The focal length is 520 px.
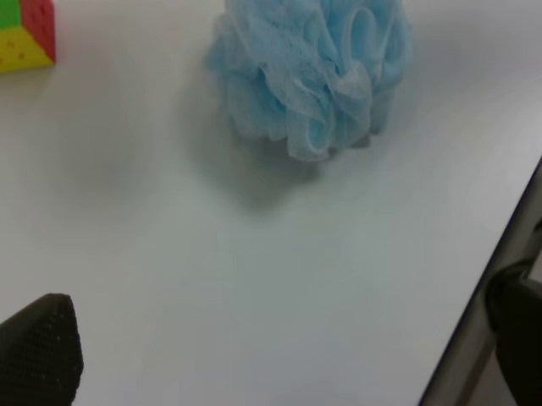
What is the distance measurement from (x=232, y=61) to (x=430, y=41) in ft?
0.557

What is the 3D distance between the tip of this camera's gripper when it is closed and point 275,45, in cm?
21.0

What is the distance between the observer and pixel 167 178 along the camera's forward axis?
1.296ft

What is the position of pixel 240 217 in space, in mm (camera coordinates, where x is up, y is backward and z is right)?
(-10, -384, -24)

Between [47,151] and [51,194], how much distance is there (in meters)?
0.035

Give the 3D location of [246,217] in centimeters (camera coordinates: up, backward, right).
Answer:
(-1.0, -38.4, -2.0)

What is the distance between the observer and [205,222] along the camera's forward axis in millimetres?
385

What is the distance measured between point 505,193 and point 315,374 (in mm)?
187

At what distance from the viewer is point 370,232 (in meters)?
0.375

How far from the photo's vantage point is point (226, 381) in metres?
0.361

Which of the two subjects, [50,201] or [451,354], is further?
[50,201]

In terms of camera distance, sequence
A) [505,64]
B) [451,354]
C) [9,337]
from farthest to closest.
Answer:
[505,64]
[451,354]
[9,337]

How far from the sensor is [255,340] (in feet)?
1.197

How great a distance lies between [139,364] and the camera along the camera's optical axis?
0.368 m

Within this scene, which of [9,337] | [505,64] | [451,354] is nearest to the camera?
[9,337]

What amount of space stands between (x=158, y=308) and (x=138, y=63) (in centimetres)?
19.5

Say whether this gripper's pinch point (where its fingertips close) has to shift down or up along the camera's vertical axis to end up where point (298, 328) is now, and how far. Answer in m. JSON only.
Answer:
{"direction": "down", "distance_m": 0.060}

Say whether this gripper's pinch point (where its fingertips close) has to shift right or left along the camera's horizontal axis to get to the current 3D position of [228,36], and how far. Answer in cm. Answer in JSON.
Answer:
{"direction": "left", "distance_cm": 3.2}

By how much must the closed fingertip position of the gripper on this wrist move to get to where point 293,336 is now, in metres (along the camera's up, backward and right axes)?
(-0.065, -0.244, 0.010)

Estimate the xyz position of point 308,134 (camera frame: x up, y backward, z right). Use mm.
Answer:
(42, -307, 21)

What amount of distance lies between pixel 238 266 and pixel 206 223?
1.60 inches

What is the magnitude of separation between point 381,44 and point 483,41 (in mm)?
139

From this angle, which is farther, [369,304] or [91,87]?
[91,87]

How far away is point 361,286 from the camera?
0.367 m

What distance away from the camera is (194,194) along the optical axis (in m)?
0.390

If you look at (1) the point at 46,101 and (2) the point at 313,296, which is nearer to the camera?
(2) the point at 313,296

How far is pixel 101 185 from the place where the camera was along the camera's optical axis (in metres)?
0.398
